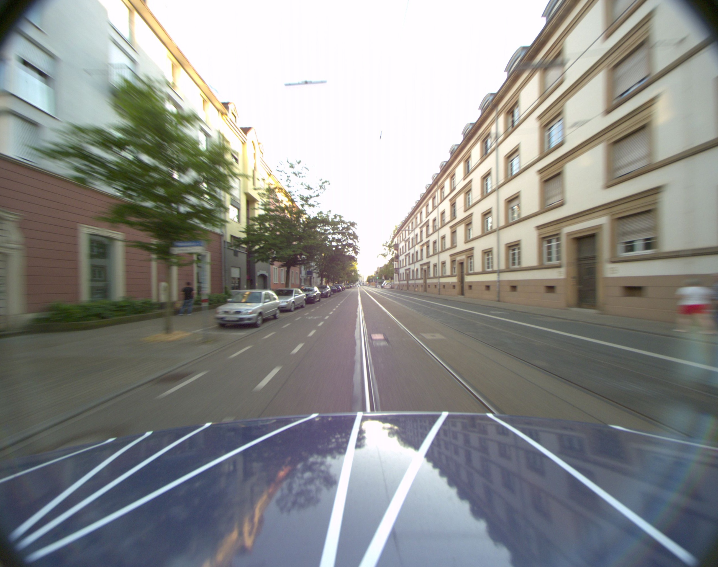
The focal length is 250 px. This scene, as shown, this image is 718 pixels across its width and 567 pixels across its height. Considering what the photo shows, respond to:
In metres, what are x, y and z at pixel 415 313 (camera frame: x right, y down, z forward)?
(3.01, 1.50, 13.93)

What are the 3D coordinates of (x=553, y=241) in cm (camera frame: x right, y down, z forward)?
(1109, -258, 1448)

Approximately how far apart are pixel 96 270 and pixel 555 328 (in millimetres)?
20143

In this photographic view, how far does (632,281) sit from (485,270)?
11773 mm

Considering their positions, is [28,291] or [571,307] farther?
[571,307]

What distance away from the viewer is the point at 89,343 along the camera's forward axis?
743 centimetres

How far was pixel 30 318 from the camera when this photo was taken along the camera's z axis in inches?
317

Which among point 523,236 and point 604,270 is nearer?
point 604,270

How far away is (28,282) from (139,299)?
4.11m

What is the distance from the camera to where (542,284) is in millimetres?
14636

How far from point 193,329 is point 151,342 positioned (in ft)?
7.16

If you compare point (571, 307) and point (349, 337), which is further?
point (571, 307)

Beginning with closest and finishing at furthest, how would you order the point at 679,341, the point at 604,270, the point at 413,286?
the point at 679,341, the point at 604,270, the point at 413,286

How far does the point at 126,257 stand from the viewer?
450 inches

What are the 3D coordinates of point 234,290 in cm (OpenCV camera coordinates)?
(-1072, 36, 2153)

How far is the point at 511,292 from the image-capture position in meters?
17.7

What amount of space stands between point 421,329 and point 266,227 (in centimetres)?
1786

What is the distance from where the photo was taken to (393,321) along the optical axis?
36.8 feet

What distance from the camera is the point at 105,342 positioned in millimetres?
7527

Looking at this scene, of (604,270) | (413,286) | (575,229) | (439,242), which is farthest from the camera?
(413,286)

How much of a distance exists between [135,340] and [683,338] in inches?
633

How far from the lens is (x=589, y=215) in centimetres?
1154

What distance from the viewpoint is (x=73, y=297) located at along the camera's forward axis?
931 centimetres
